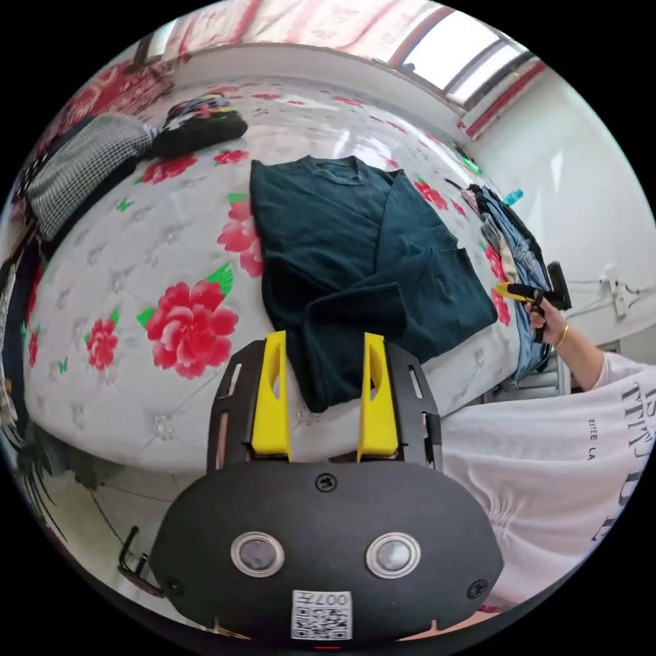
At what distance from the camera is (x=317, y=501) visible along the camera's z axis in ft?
0.13

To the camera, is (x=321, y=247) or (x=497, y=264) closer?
(x=321, y=247)

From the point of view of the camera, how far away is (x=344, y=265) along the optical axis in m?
0.25

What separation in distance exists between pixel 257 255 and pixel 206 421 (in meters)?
0.22

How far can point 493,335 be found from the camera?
1.229 ft

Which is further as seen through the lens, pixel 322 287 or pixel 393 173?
pixel 393 173

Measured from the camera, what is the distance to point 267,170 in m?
0.25

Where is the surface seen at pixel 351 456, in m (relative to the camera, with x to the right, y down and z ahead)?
(0.029, 0.164, 0.224)

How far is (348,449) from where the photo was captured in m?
0.22

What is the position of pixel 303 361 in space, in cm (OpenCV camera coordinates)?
(-3.0, 3.2, 21.6)

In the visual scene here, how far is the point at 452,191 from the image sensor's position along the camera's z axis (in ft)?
1.81

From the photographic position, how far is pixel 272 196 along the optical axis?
0.829 feet

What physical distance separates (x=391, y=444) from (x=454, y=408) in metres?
0.32

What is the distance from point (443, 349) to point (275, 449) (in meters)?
0.30

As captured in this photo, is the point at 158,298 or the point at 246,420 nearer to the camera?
the point at 246,420

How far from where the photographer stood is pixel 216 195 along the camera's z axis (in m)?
0.25

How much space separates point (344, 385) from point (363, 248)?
209 mm

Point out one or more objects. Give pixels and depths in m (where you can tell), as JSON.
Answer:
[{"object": "flowered white mattress", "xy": [123, 260]}, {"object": "black long sleeve", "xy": [355, 266], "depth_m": 0.261}, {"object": "checked garment", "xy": [82, 171]}]
